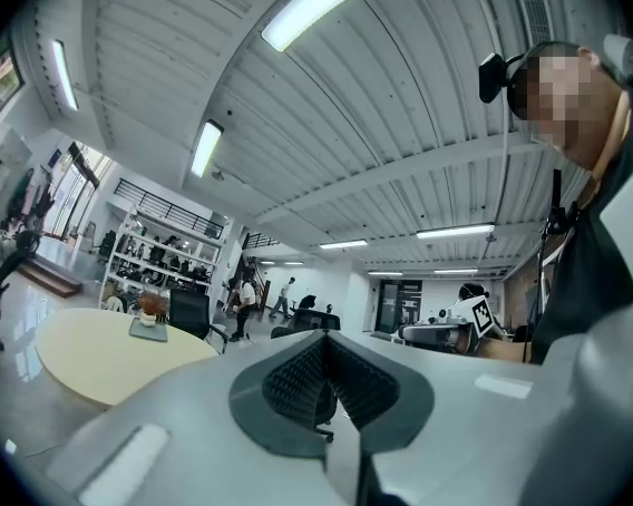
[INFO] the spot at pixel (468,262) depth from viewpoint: 375.3 cm
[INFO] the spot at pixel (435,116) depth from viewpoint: 107.6 cm
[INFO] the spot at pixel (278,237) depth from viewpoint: 466.5 cm
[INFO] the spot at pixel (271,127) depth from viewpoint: 162.9 cm
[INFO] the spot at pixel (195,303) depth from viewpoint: 163.7 cm
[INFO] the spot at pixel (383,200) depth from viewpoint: 250.4 cm
